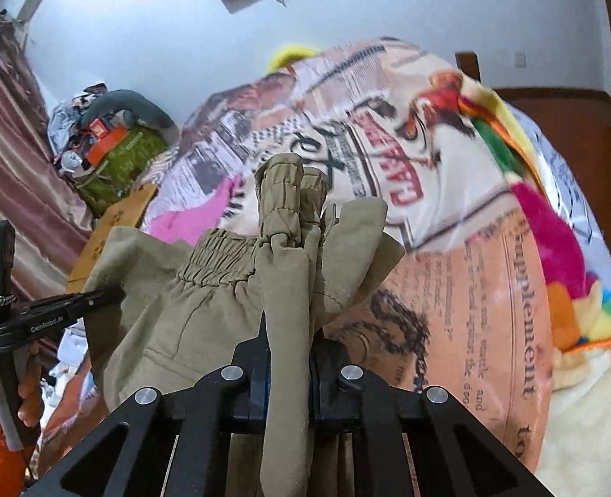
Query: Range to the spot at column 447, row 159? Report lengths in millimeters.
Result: 262 millimeters.
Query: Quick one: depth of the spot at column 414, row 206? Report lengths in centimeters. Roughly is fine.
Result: 28 centimeters.
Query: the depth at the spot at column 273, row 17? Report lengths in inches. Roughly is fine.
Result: 40 inches.
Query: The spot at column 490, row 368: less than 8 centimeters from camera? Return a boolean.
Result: False
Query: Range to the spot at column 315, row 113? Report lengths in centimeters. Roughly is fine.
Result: 53 centimeters.
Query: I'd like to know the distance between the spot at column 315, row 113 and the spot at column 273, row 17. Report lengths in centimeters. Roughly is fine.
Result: 100 centimeters.
